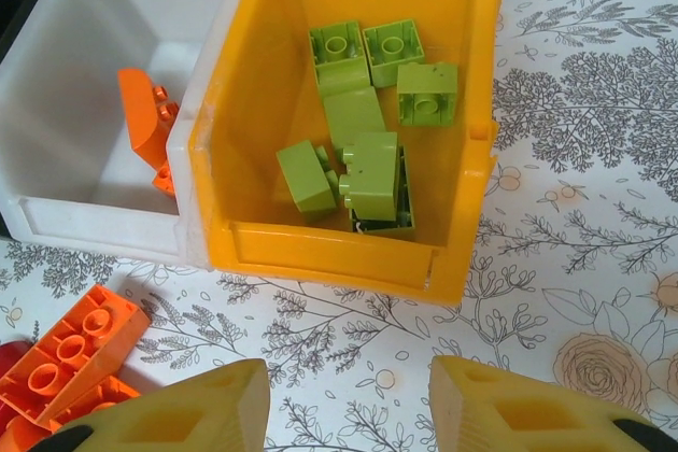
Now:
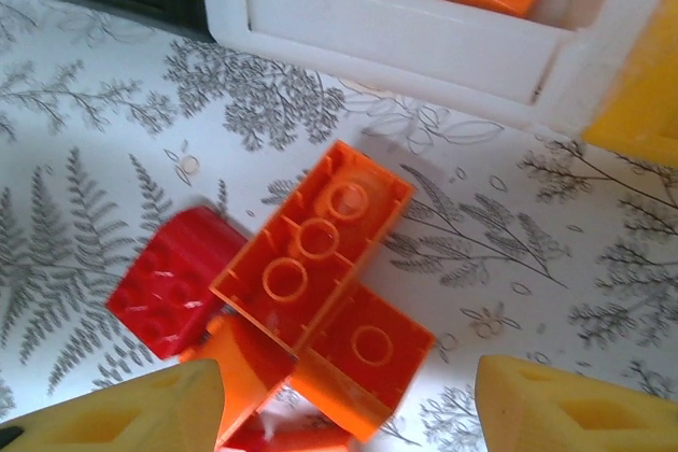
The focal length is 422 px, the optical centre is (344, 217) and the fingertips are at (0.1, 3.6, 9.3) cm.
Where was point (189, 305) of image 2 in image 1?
out of view
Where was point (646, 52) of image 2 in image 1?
[204, 224]
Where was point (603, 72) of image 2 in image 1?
[195, 236]
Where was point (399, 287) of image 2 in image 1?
[145, 375]
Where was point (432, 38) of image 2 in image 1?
[125, 226]
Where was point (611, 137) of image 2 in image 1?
[219, 264]
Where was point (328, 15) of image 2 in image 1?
[72, 222]
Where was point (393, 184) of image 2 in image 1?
[126, 306]
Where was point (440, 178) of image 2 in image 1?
[172, 298]
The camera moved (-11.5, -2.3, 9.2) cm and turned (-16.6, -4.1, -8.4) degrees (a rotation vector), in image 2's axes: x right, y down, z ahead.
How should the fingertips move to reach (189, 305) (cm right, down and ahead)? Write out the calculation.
Match in image 1: out of view, so can't triangulate
Estimated depth: about 14.2 cm
Right of the camera = (x - centre x) * depth / focal length = (189 - 344) * 14.2 / 422 = -5.2 cm
Down from the camera = (y - centre y) * depth / focal length = (305 - 217) * 14.2 / 422 = 3.0 cm
Offset = (right, down, depth) - fingertips = (-5.2, 3.0, 14.2) - (0.1, 3.6, 9.3) = (-5.3, -0.6, 4.9) cm
Between the fingers? no
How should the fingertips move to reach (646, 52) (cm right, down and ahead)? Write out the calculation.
Match in image 1: (204, 224)
Lens distortion: small
Without the rotation = (204, 224) rotated by (16.6, 4.1, 8.4) degrees = (241, 81)
Disparity in x = 241 - 646 = -405 px
Pixels from centre = 241 - 344 = -103 px
Depth = (focal length * move right - pixels from centre * move ahead) / disparity = (422 * (-11.5) - (-103) * 9.2) / (-405) = (-4853 - (-947.6)) / (-405) = -3905.4 / (-405) = 9.6 cm
Right of the camera = (x - centre x) * depth / focal length = (646 - 344) * 9.6 / 422 = 6.9 cm
Down from the camera = (y - centre y) * depth / focal length = (52 - 217) * 9.6 / 422 = -3.8 cm
Offset = (right, down, depth) - fingertips = (6.9, -3.8, 9.6) - (0.1, 3.6, 9.3) = (6.8, -7.4, 0.3) cm
Between the fingers? no
